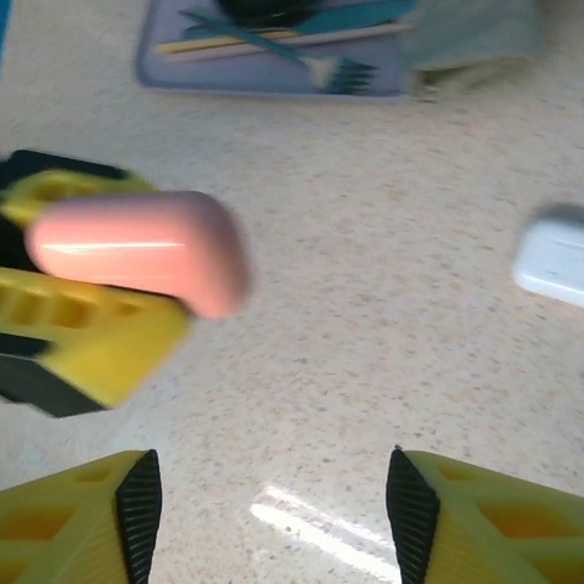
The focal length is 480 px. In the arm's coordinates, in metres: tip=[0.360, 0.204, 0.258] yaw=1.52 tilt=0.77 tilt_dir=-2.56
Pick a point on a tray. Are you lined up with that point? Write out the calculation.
Tray: at (259, 73)
Where the gripper would land if it went straight down: (463, 395)
Gap right in the image ≈ -0.144 m
Gap up in the image ≈ 0.265 m
Image right, in the arm's axes = (cos(yaw), sin(yaw)) = (cos(1.52), sin(1.52)) = (0.051, 0.999)
Image up, in the arm's axes = (-sin(yaw), cos(yaw)) = (-0.999, 0.051)
Move = gap right · image right + gap up · image up = -0.144 · (0.051, 0.999) + 0.265 · (-0.999, 0.051) = (-0.272, -0.130) m
Target = tip + move = (0.360, 0.204) + (-0.272, -0.130) = (0.088, 0.074) m
Length of the move = √((-0.272)² + (-0.130)²) = 0.301 m
Lined up (within 0.02 m)? 0.301 ≥ 0.02, so no
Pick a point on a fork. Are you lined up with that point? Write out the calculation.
Fork: at (332, 73)
Where the gripper would land if it went straight down: (463, 395)
Gap right in the image ≈ -0.076 m
Gap up in the image ≈ 0.239 m
Image right, in the arm's axes = (cos(yaw), sin(yaw)) = (cos(1.52), sin(1.52)) = (0.051, 0.999)
Image up, in the arm's axes = (-sin(yaw), cos(yaw)) = (-0.999, 0.051)
Move = gap right · image right + gap up · image up = -0.076 · (0.051, 0.999) + 0.239 · (-0.999, 0.051) = (-0.243, -0.064) m
Target = tip + move = (0.360, 0.204) + (-0.243, -0.064) = (0.117, 0.140) m
Length of the move = √((-0.243)² + (-0.064)²) = 0.251 m
Lined up (within 0.02 m)? 0.251 ≥ 0.02, so no
